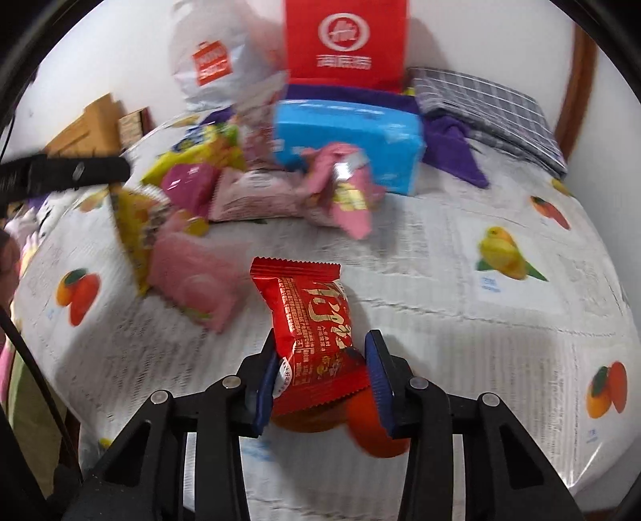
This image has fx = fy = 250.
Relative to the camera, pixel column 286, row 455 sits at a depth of 4 inches.
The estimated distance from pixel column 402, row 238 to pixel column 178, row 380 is 7 inches.
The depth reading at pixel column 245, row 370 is 3 inches.
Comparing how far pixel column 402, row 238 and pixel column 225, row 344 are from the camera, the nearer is pixel column 225, row 344.
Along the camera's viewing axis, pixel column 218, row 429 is 2 inches out.
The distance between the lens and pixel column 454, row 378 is 4 inches.
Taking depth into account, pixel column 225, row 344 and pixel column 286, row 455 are 3 inches apart.
